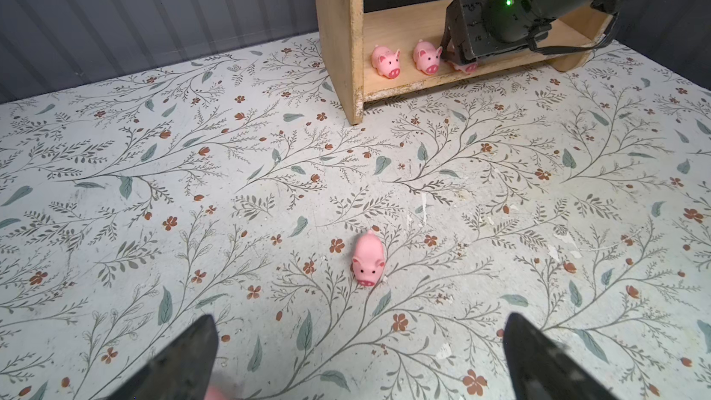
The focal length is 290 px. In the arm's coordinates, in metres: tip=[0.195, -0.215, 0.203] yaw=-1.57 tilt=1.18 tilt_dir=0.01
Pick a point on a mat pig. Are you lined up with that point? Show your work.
Mat pig: pixel (368, 258)
Where the gripper would land if lowered straight down: (360, 393)
Offset right in the image ≈ 0.010 m
Offset up in the image ≈ 0.098 m
Image right, in the arm's axes = (cos(yaw), sin(yaw)) = (cos(-1.57), sin(-1.57)) = (0.001, -1.000)
Image up, in the arm's axes = (-sin(yaw), cos(yaw)) = (1.000, 0.001)
Move = offset right · image right + offset up · image up = 0.010 · (0.001, -1.000) + 0.098 · (1.000, 0.001) = (0.098, -0.010) m
Goal = tip + move = (0.195, -0.215) + (0.098, -0.010) = (0.293, -0.225) m
Distance to move = √(0.098² + (-0.010)²) = 0.099 m
Lined up (within 0.02 m)? 0.099 ≥ 0.02, so no
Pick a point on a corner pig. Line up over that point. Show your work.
Corner pig: pixel (386, 61)
Where the gripper would land if lowered straight down: (360, 393)
Offset right in the image ≈ 0.037 m
Offset up in the image ≈ 0.316 m
Image right, in the arm's axes = (cos(yaw), sin(yaw)) = (cos(-1.57), sin(-1.57)) = (0.001, -1.000)
Image up, in the arm's axes = (-sin(yaw), cos(yaw)) = (1.000, 0.001)
Move = offset right · image right + offset up · image up = 0.037 · (0.001, -1.000) + 0.316 · (1.000, 0.001) = (0.316, -0.037) m
Goal = tip + move = (0.195, -0.215) + (0.316, -0.037) = (0.511, -0.252) m
Distance to move = √(0.316² + (-0.037)²) = 0.318 m
Lined up to begin with (within 0.02 m)? 0.318 ≥ 0.02, so no
